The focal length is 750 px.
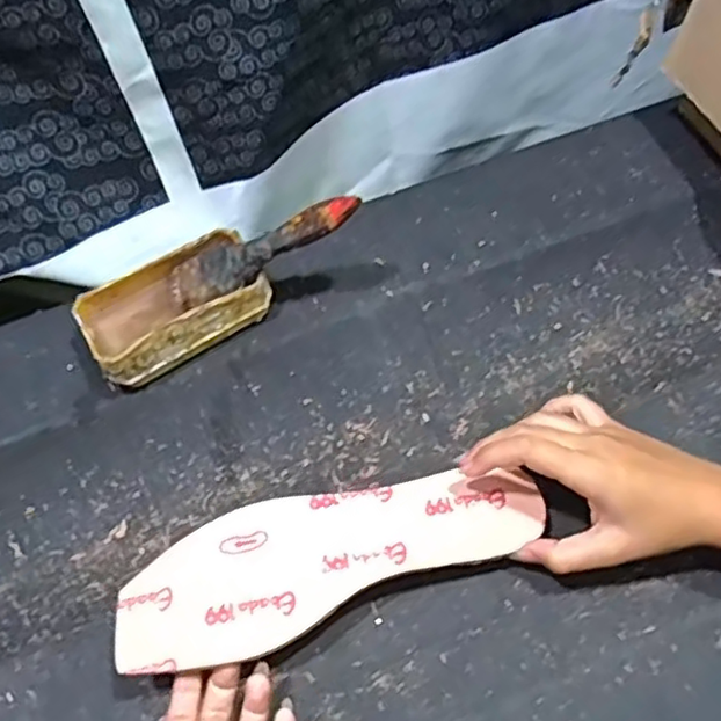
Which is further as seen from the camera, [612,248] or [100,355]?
[612,248]

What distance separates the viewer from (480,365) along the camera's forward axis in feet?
1.773

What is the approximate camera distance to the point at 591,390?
0.515m

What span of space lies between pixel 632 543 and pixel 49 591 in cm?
35.7

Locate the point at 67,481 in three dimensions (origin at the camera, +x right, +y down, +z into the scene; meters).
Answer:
(-0.200, 0.083, 0.510)

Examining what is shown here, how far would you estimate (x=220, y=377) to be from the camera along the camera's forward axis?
52.2 centimetres

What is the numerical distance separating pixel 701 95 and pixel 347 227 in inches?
10.63

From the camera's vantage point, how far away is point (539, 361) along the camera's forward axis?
1.778 ft

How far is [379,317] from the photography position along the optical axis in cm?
54.0

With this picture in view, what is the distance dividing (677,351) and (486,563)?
223mm

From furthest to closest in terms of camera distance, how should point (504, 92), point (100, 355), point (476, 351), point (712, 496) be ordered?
point (504, 92) > point (476, 351) > point (100, 355) > point (712, 496)

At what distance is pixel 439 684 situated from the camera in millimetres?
410

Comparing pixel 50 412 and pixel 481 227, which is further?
pixel 481 227

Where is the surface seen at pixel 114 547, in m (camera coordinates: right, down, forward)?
(-0.162, 0.123, 0.491)

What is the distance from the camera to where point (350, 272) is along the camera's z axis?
1.815 ft

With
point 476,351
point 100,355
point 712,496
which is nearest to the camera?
point 712,496

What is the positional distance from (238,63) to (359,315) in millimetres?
231

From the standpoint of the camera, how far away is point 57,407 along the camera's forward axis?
0.513 meters

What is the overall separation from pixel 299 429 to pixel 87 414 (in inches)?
5.73

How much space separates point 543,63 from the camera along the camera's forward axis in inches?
31.37

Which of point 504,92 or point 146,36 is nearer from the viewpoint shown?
point 146,36

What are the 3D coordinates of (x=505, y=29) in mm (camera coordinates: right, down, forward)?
(141, -320, 720)

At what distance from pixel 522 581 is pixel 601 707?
75 millimetres
